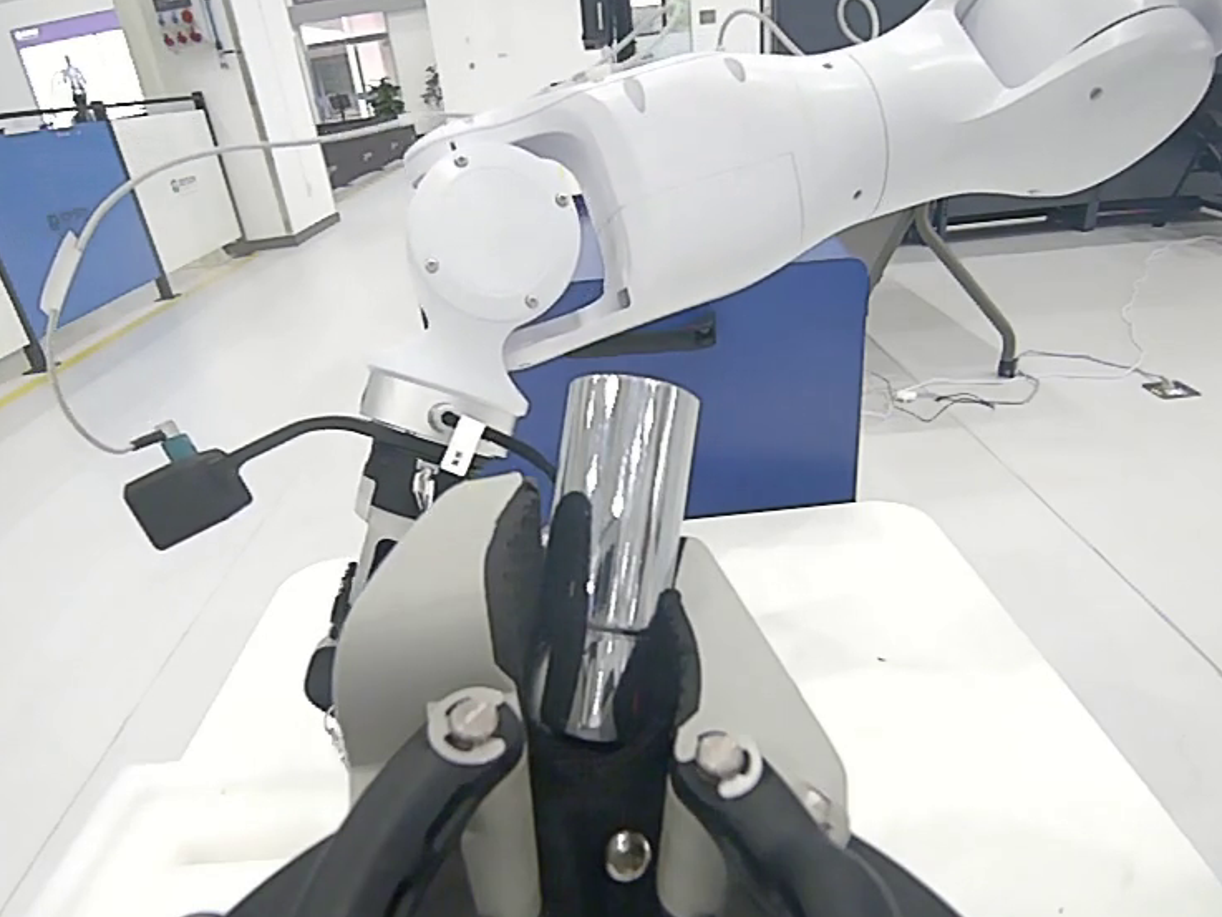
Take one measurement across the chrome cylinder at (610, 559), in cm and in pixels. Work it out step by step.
Actual size: about 5.6 cm
Edges: (586, 736), (636, 377)
Apparent size = sqrt((636 - 586)^2 + (736 - 377)^2) = 362 px
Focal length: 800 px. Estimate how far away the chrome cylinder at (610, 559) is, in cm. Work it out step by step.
Depth = focal length * actual size / apparent size = 800 * 5.6 / 362 = 12.4 cm
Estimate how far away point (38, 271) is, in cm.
393.5
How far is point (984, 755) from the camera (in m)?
0.473
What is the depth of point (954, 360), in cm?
276.7
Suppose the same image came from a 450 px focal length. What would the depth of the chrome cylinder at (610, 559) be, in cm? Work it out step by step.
Depth = focal length * actual size / apparent size = 450 * 5.6 / 362 = 7.0 cm
